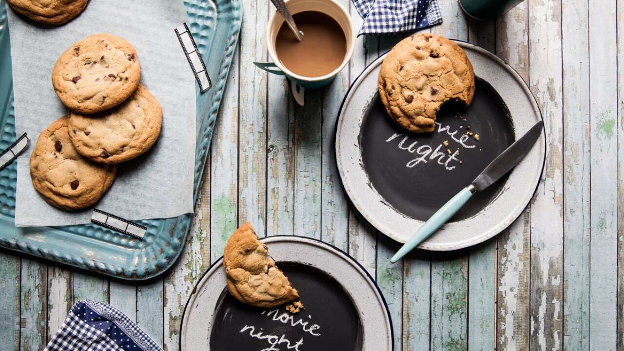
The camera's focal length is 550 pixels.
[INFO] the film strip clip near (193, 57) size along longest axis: 0.069 meters.
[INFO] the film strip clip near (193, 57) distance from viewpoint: 0.548 meters.
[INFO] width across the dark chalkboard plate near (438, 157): 0.206 meters.
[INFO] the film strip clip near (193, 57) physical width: 0.013 meters.
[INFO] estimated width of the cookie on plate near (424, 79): 0.094 meters.
